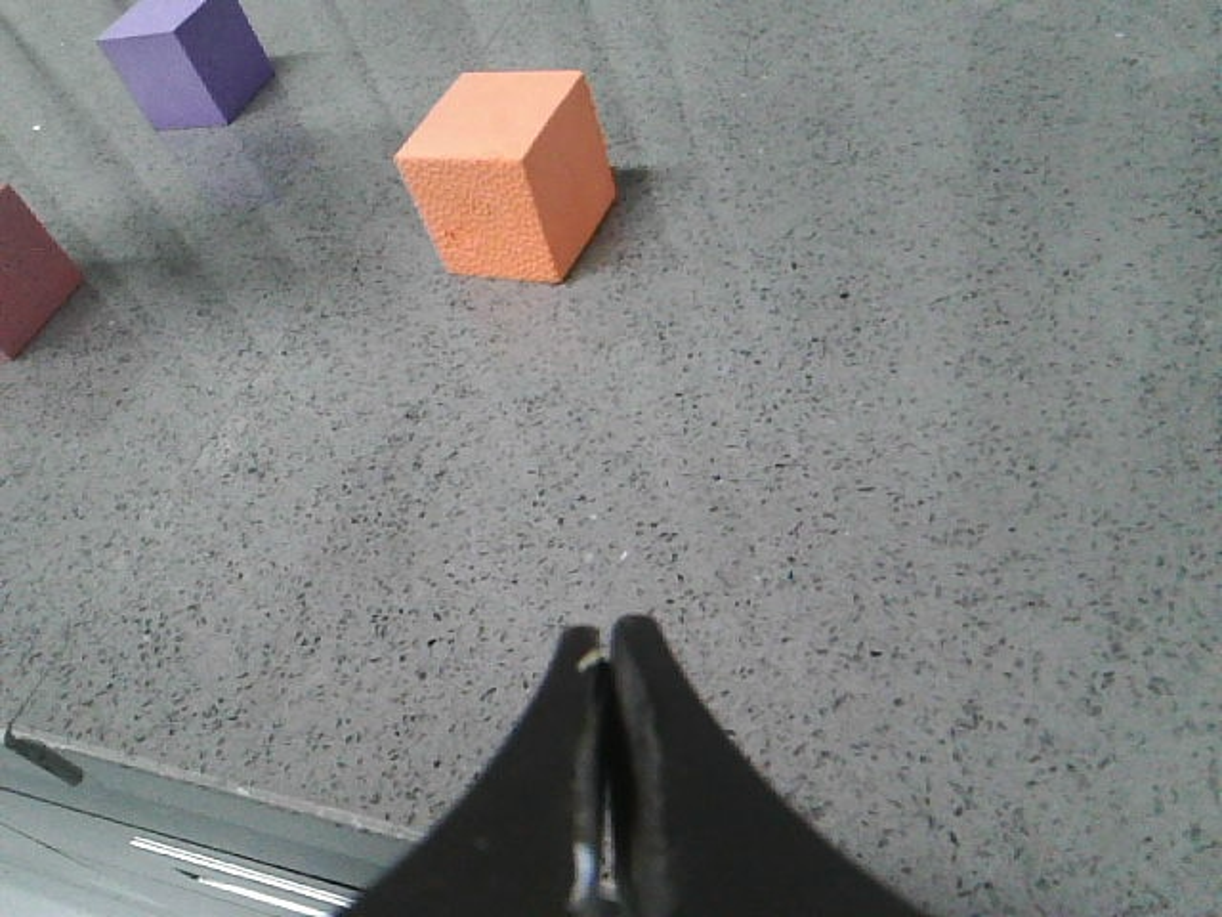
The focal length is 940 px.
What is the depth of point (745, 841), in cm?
6.9
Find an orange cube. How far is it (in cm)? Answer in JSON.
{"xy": [506, 170], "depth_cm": 35.7}
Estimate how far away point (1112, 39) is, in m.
0.413
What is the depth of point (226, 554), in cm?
33.4
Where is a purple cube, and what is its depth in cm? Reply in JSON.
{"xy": [188, 58], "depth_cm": 54.0}
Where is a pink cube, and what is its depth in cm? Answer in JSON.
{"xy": [41, 276], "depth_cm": 45.6}
